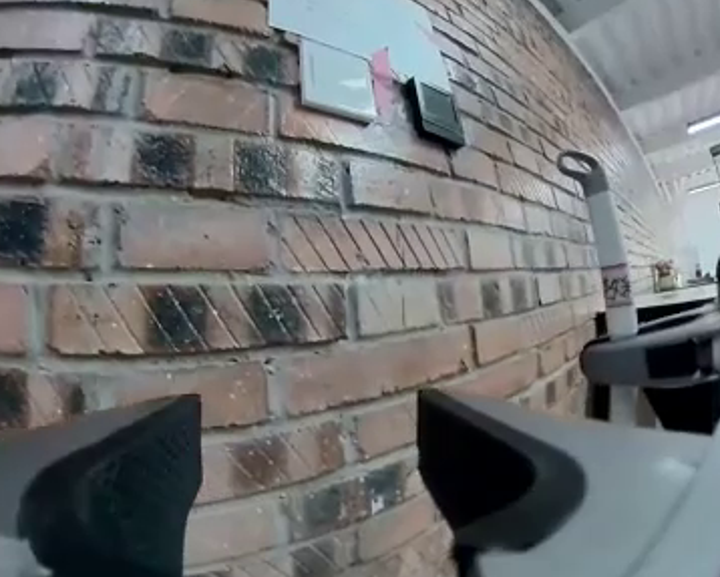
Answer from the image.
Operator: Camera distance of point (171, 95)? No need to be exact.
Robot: 19 cm
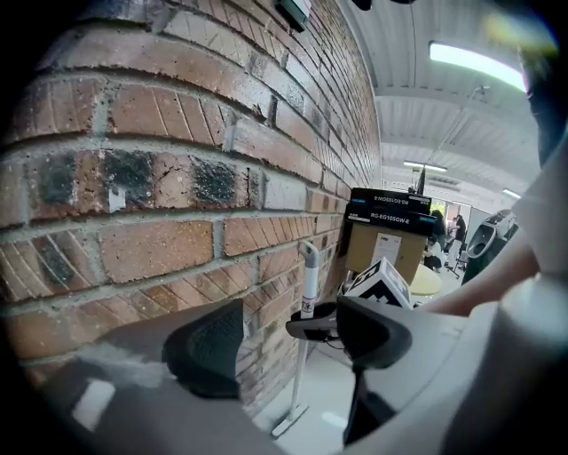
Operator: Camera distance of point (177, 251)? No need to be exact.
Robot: 11 cm
